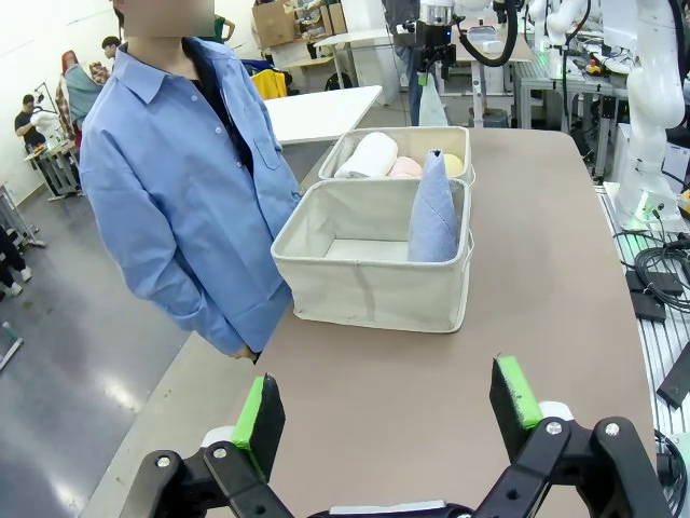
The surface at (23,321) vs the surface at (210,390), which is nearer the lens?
It looks like the surface at (210,390) is nearer.
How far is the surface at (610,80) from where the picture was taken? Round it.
Close to 1.6 metres.
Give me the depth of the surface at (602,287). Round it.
Depth: 0.6 metres.
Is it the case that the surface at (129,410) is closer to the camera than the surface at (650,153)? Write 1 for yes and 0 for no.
0
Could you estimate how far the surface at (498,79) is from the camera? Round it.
Somewhere near 2.9 metres.
